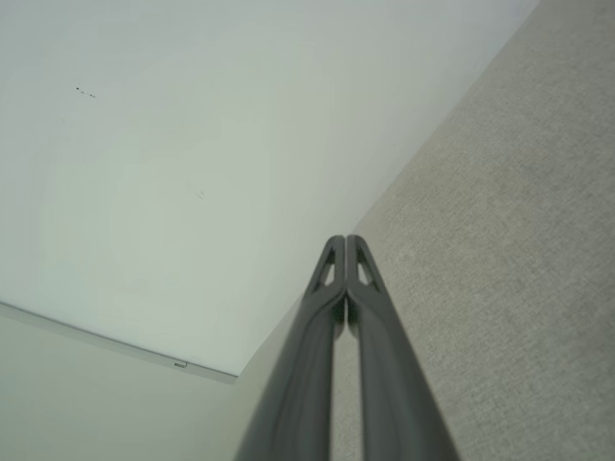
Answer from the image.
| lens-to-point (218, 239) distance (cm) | 62.3 |
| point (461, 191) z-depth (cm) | 25.8 |
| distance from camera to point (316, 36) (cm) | 39.7 |
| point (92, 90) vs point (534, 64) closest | point (534, 64) |
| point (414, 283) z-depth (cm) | 25.8 |
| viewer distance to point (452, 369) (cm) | 18.6 |
